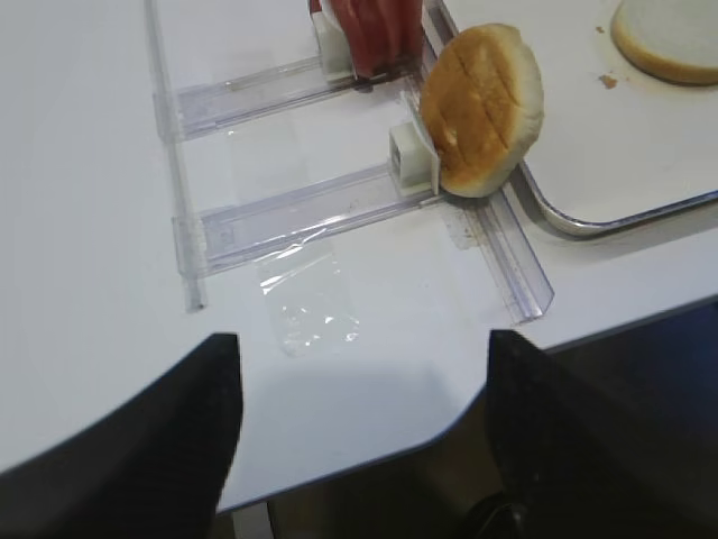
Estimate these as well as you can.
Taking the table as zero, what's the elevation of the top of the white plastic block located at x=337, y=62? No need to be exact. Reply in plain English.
The top of the white plastic block located at x=337, y=62 is 5 cm above the table.

